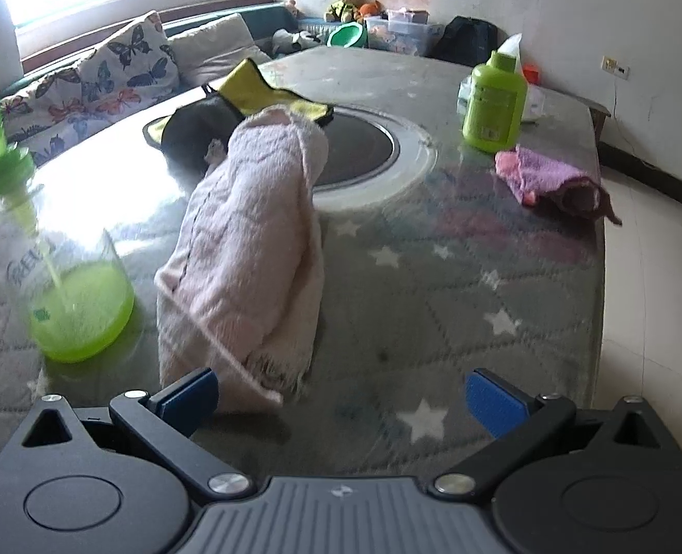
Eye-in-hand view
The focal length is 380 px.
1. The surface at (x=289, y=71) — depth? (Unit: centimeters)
69.8 cm
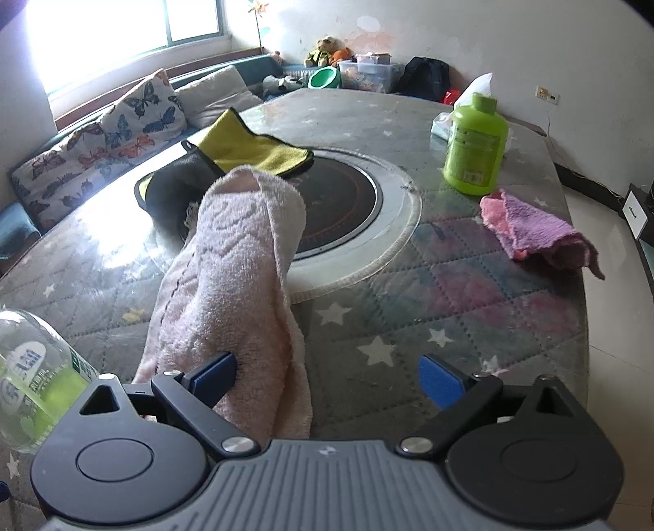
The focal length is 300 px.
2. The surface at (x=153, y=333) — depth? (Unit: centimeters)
17.6 cm
